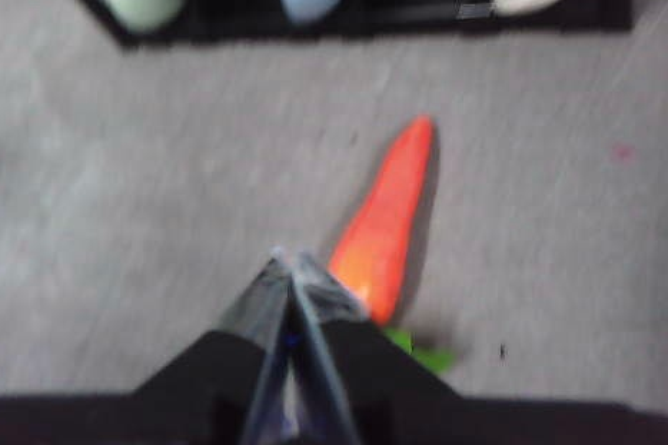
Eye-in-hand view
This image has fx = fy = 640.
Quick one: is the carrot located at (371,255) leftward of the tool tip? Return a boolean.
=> false
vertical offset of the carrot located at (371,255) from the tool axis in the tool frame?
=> down by 10.4 cm
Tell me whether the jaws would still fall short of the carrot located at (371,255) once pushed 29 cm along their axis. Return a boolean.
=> false
